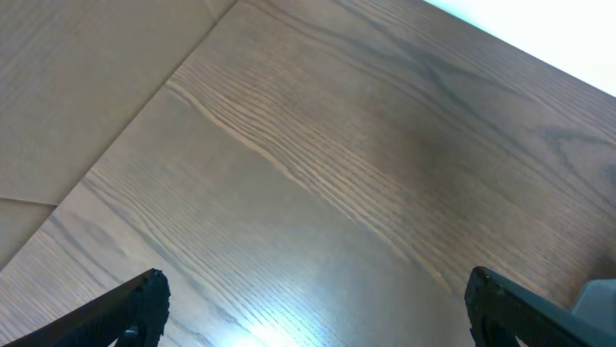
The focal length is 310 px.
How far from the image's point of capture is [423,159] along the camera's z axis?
43.3 cm

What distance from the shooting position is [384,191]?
42.7 centimetres

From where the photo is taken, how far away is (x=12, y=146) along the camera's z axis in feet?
1.219

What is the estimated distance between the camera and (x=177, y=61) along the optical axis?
50.1 centimetres

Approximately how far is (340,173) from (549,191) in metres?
0.276

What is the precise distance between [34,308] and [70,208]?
142 millimetres

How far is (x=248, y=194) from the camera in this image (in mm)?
443

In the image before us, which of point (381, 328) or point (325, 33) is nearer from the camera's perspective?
point (381, 328)

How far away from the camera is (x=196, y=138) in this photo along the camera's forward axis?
0.471 m

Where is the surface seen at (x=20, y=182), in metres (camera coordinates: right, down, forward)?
(-0.380, 0.011, 0.405)

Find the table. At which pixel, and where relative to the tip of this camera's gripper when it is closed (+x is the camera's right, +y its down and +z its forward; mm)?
(318,145), offset (12, -76, 356)

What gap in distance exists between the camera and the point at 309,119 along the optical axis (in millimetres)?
462

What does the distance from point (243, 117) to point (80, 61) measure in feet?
0.688

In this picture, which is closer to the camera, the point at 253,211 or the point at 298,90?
the point at 253,211

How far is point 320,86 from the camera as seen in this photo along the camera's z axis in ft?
1.553

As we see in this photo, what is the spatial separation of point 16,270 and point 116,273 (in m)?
0.154

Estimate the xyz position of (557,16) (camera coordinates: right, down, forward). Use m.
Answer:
(0.313, -0.199, 0.391)
